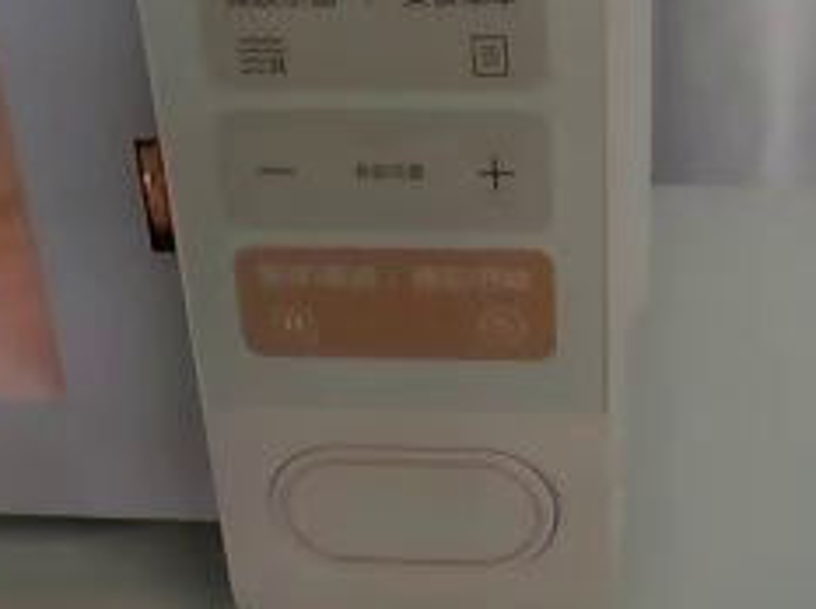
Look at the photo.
longest extent of the button @ (415, 509) = 2.2 in
the button @ (415, 509) to the orange key @ (400, 306) dist = 1.8 in
